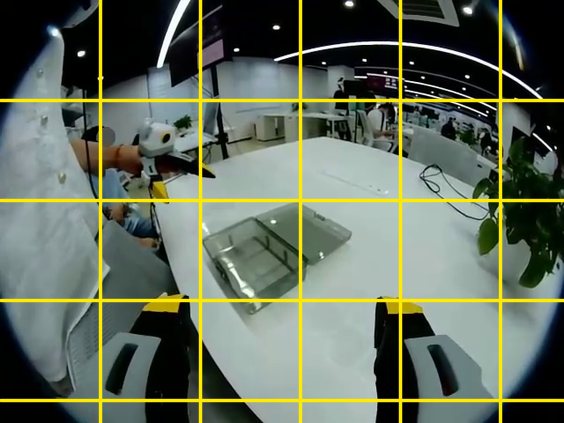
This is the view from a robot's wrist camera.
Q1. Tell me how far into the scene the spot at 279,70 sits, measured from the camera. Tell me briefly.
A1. 179.9 inches.

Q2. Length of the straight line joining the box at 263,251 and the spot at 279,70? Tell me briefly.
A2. 247.6 inches

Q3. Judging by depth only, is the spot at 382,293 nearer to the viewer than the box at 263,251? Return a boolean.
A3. True

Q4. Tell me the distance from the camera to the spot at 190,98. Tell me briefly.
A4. Close to 148.4 inches.

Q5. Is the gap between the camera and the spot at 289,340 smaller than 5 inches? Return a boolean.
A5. False

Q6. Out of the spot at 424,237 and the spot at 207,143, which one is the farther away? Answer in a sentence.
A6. That would be the spot at 207,143.

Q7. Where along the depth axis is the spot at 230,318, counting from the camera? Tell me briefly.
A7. 9.3 inches or so.

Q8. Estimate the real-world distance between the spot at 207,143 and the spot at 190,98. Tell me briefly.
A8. About 176.3 inches, straight-line.

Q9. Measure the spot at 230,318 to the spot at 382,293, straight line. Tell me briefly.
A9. Roughly 9.5 inches in a straight line.

